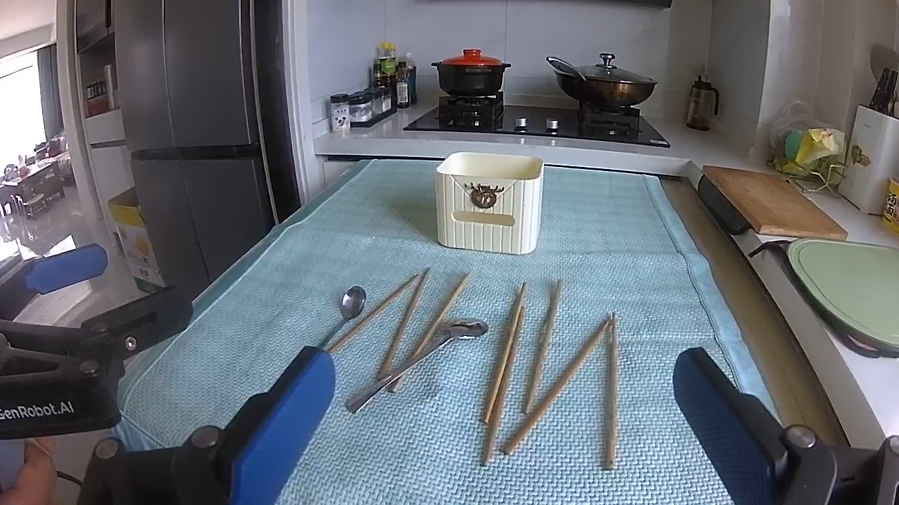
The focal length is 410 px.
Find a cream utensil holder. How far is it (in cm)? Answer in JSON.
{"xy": [488, 197], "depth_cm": 61.8}
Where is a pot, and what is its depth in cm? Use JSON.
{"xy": [610, 89], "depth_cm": 110.4}
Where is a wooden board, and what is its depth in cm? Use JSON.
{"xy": [774, 206], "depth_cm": 65.5}
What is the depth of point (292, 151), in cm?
103.8
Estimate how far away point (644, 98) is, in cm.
116.4
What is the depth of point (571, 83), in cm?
115.2
